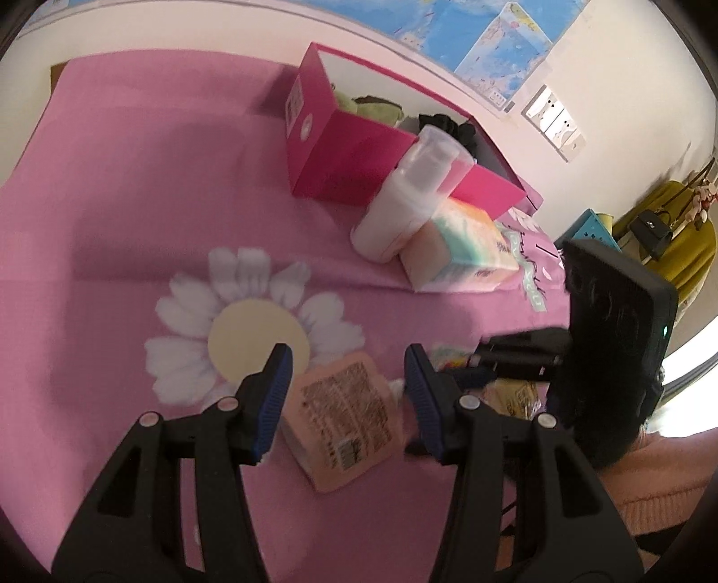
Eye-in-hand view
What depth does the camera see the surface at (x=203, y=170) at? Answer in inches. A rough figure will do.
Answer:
8 inches
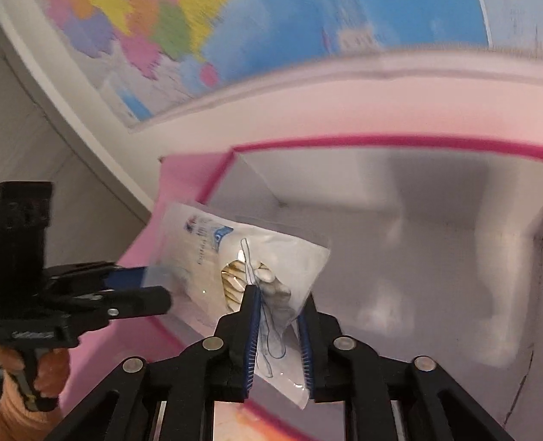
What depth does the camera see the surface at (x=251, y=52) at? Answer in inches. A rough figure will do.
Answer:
8 inches
